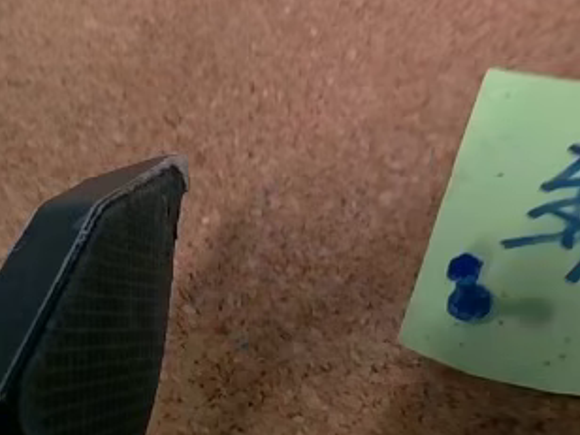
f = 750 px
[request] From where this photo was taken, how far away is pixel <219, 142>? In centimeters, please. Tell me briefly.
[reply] Pixel <219, 142> sits 15.8 cm from the camera.
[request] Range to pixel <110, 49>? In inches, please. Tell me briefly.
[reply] From the lens, pixel <110, 49> is about 7.3 in away.
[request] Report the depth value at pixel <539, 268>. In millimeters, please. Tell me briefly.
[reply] In camera coordinates, pixel <539, 268> has a depth of 126 mm.
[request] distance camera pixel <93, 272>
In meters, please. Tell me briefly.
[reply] Measured from the camera, pixel <93, 272> is 0.076 m away.
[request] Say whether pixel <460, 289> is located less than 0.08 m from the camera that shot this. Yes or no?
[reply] no
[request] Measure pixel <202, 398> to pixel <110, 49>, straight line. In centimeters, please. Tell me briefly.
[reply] The distance separating pixel <202, 398> and pixel <110, 49> is roughly 9.8 cm.
